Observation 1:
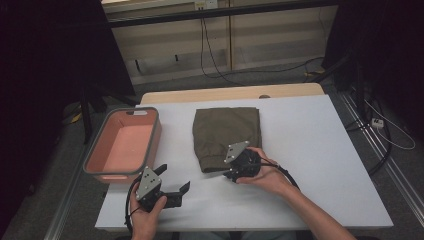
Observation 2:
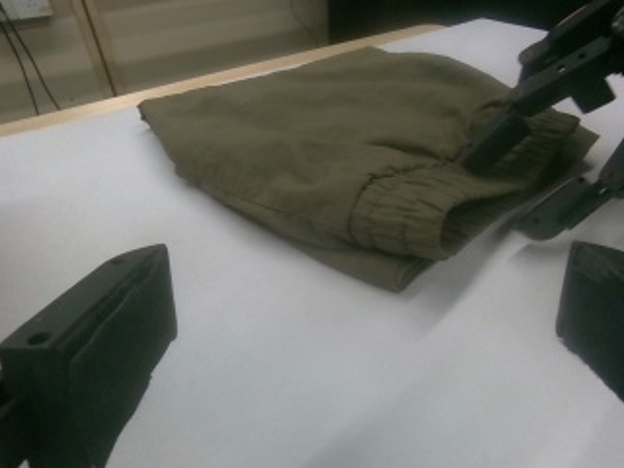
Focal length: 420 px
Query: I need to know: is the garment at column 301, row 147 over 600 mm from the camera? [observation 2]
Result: no
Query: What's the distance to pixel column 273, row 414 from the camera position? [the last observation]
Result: ~156 mm
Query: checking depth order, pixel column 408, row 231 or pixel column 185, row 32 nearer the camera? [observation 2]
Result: pixel column 408, row 231
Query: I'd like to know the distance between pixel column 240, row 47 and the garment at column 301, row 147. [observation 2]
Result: ~1518 mm
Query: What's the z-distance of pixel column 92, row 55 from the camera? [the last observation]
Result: ~1317 mm
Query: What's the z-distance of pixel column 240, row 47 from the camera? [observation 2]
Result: ~1606 mm
